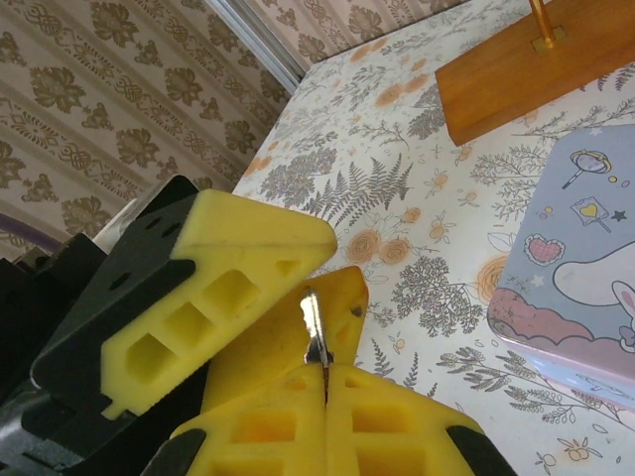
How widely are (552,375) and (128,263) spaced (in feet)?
0.728

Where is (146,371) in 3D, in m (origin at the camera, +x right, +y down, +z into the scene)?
(-0.039, 0.030, 0.086)

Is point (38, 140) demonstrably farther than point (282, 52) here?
No

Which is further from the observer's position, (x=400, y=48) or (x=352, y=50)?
(x=352, y=50)

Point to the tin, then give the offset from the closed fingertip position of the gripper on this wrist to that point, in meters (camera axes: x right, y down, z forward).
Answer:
[585,268], offset (0.120, -0.022, 0.082)

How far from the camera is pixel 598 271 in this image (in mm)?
171

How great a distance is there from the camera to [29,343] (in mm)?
103

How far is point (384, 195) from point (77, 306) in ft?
1.158

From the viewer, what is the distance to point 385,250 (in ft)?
1.209

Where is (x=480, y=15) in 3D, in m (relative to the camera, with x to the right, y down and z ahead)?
(0.200, -0.277, 0.477)

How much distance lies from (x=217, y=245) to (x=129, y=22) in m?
0.712

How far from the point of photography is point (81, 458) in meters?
0.085

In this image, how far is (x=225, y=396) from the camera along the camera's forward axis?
107 millimetres

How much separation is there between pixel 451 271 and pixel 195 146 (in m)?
0.564

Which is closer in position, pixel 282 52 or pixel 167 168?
pixel 167 168

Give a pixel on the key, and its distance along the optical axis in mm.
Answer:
(314, 327), 96 mm

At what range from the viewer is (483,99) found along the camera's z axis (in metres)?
0.367

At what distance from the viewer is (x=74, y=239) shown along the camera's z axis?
0.126 metres

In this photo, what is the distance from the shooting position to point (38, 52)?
55.6 centimetres
